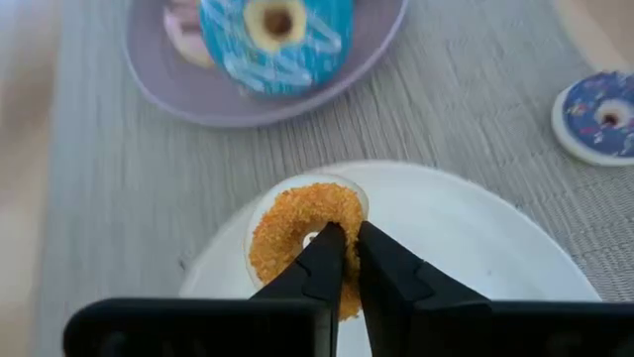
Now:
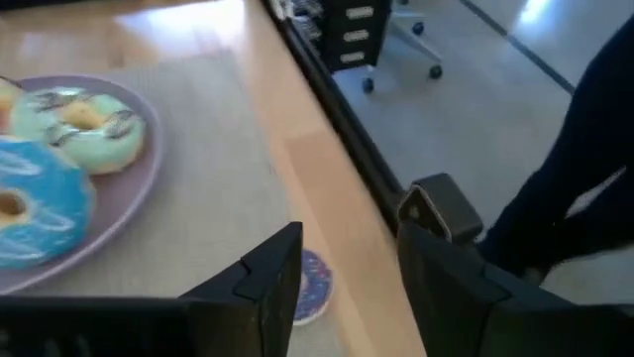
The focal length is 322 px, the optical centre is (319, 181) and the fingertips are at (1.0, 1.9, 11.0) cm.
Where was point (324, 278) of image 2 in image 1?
out of view
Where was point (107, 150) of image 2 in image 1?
out of view
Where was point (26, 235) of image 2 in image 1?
[298, 53]
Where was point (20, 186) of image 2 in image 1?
out of view
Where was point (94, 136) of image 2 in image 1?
out of view
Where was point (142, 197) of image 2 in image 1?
[400, 20]
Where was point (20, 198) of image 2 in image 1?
[293, 10]
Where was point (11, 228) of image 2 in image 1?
[284, 45]
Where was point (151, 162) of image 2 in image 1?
out of view
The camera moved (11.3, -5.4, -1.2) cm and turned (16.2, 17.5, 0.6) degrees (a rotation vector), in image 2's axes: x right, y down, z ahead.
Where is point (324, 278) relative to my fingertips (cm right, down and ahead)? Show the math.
Same point in image 1: out of view, so can't triangulate
Estimated depth ≈ 22.1 cm
Right of the camera = (x - centre x) * depth / focal length = (324 - 319) * 22.1 / 322 = 0.3 cm
Down from the camera = (y - centre y) * depth / focal length = (278 - 181) * 22.1 / 322 = 6.7 cm
From the fingertips = (right, down, depth) - fingertips = (0.3, 6.7, 22.1) - (1.0, 1.9, 11.0) = (-0.7, 4.8, 11.1) cm
Between the fingers? no
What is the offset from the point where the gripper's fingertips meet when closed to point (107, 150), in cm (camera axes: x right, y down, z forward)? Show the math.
Same point in image 1: out of view, so can't triangulate
Estimated depth ≈ 24.4 cm
Right of the camera ≈ -16.3 cm
Down from the camera ≈ -2.4 cm
From the fingertips = (right, down, depth) - fingertips = (-16.3, -2.4, 24.4) - (1.0, 1.9, 11.0) = (-17.3, -4.3, 13.4) cm
Between the fingers? no
